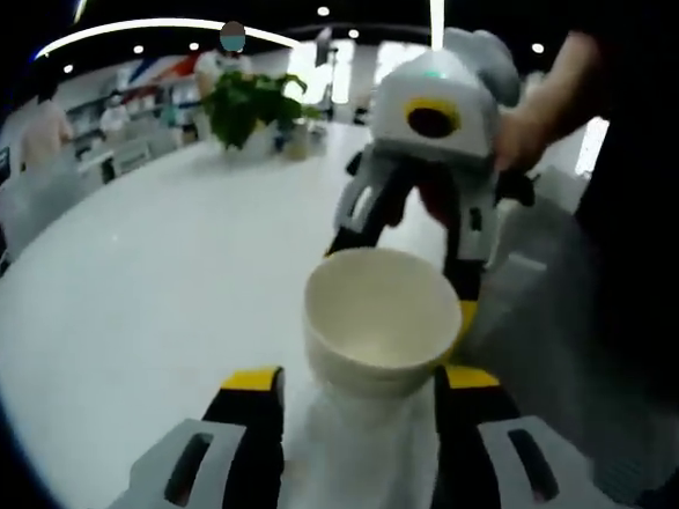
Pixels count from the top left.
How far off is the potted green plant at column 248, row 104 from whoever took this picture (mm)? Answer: 544
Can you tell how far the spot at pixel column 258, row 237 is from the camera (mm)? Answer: 346
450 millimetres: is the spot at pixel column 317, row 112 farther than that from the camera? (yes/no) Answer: Yes
